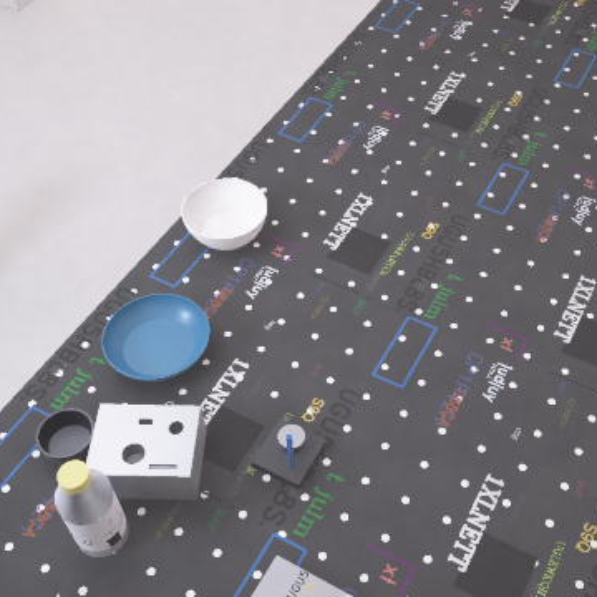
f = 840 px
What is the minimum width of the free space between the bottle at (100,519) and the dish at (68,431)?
6.0 centimeters

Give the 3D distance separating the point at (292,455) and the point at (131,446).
17.6 centimeters

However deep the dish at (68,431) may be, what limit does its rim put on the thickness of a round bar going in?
5.9 centimeters

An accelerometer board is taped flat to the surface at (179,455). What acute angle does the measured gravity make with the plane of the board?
90 degrees

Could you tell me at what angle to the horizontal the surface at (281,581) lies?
0 degrees

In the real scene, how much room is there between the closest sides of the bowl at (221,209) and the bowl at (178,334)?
9.1 centimeters

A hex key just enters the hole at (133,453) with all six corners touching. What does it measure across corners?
2.5 centimeters

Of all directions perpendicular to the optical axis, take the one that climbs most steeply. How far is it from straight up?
51 degrees

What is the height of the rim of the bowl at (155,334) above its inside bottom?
2.5 centimeters

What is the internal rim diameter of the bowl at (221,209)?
11.5 centimeters

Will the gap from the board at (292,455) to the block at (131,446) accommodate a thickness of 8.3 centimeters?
no

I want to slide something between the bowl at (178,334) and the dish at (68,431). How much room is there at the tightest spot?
6.2 centimeters

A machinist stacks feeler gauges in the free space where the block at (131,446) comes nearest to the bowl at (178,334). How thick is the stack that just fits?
4.8 centimeters

